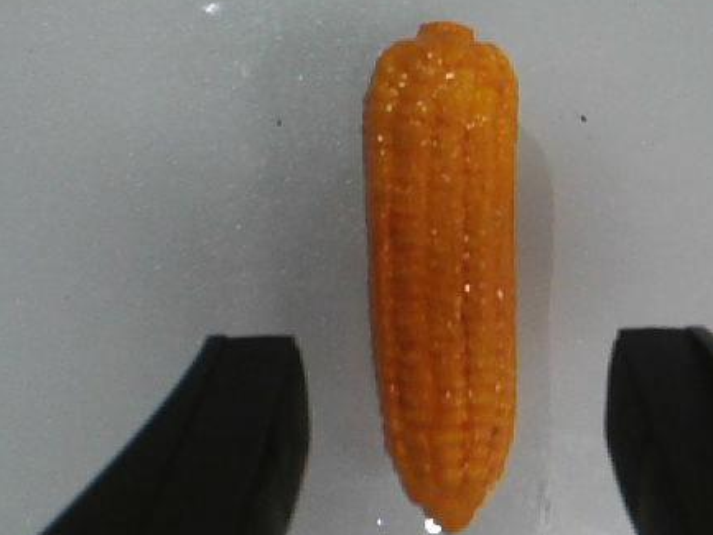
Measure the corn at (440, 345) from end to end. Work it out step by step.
Real size ≈ 13.9 cm
Endpoints: (440, 22), (440, 525)
Apparent size = 525 - 22 = 503 px
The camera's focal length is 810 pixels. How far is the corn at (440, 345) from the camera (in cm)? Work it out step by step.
Depth = focal length · real size / apparent size = 810 · 13.9 / 503 = 22.4 cm
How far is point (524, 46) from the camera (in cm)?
27.0
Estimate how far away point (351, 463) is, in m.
0.245
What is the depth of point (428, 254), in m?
0.216
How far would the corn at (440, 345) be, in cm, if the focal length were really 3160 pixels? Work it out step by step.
Depth = focal length · real size / apparent size = 3160 · 13.9 / 503 = 87.3 cm
